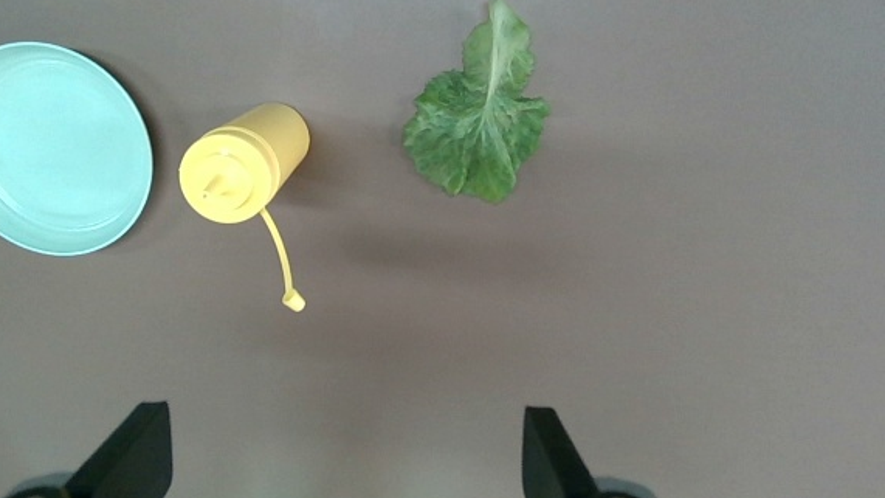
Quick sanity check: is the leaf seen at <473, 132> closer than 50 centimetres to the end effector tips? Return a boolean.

true

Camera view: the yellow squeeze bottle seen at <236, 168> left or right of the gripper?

Easy: left.

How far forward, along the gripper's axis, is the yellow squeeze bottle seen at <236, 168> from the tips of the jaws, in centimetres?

Around 23.1 centimetres to go.

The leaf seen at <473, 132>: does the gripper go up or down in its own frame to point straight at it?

In the gripper's own frame, the vertical direction toward the leaf seen at <473, 132> is up.

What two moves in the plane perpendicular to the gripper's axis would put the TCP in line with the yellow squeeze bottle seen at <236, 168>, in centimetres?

Shift 8.8 centimetres to the left and 5.5 centimetres up.

